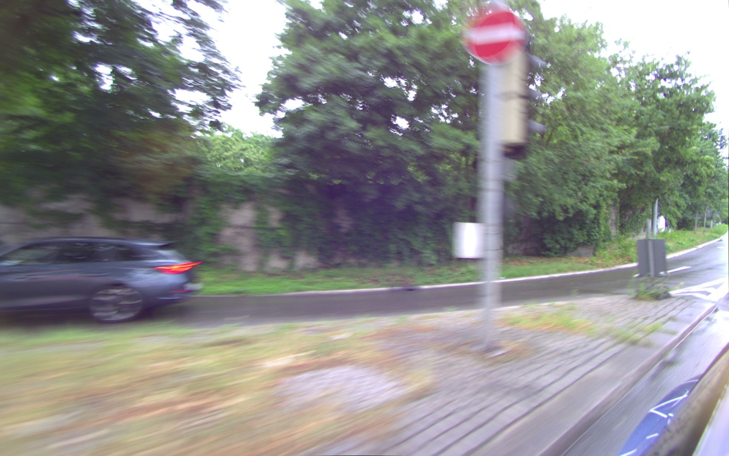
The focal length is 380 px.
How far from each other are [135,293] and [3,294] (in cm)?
191

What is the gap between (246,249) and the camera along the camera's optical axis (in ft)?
38.5

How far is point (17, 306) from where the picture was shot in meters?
6.11

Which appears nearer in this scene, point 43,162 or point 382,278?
point 382,278

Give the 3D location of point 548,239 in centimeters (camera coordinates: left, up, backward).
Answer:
(-879, -71, -1753)

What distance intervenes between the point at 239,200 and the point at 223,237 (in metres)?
1.25

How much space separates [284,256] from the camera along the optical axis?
12.1 meters

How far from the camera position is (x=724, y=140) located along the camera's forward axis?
134 ft

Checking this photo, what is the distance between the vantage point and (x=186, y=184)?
39.8 feet

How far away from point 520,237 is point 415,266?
8.92m

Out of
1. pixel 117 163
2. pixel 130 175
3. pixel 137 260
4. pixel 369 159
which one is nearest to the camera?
pixel 137 260

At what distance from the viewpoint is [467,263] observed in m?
15.0

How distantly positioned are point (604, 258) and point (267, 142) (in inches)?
598

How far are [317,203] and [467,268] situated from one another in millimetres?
5532

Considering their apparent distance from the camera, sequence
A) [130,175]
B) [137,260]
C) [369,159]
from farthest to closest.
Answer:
[130,175] > [369,159] > [137,260]

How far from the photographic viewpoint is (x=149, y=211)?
44.7 feet

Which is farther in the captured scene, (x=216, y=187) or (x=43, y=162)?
(x=43, y=162)

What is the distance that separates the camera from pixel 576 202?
16.5m

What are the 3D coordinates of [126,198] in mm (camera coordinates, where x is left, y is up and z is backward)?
(8355, 872, -13523)

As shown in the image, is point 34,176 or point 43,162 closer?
point 34,176

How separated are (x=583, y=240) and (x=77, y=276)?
1910cm

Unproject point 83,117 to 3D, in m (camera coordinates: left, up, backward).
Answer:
(7.89, 2.93, -10.78)

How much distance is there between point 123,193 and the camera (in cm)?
1342
